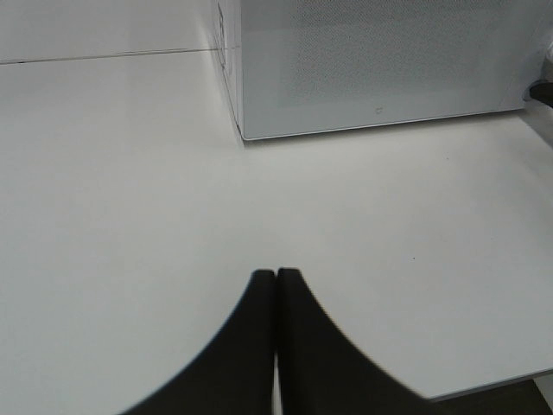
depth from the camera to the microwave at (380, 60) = 44.2 cm
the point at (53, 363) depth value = 33.5 cm
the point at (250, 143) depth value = 50.2 cm
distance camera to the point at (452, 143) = 51.8 cm
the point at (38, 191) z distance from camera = 44.4 cm
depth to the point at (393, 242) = 42.1 cm
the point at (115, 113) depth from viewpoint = 52.6 cm
